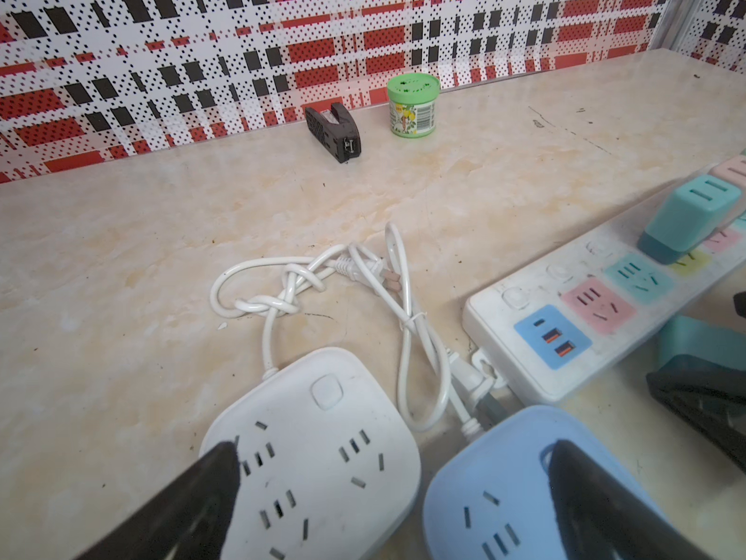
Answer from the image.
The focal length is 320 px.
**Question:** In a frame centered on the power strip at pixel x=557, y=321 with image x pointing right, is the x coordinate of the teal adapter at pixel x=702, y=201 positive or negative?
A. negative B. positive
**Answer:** B

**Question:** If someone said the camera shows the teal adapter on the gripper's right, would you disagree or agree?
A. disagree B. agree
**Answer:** B

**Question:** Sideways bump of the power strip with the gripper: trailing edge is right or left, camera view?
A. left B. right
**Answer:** A

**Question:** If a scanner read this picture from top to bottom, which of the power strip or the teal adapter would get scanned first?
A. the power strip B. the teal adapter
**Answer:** B

